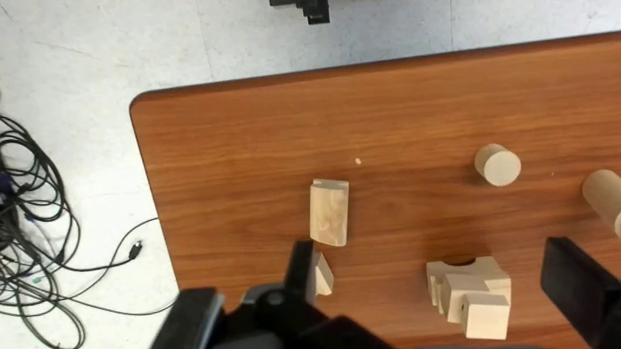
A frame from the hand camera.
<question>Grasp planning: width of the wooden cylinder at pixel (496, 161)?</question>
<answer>approx. 38 mm</answer>
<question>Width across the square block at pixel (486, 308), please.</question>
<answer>approx. 34 mm</answer>
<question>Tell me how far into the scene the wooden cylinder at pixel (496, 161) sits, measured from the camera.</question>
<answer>approx. 334 mm</answer>
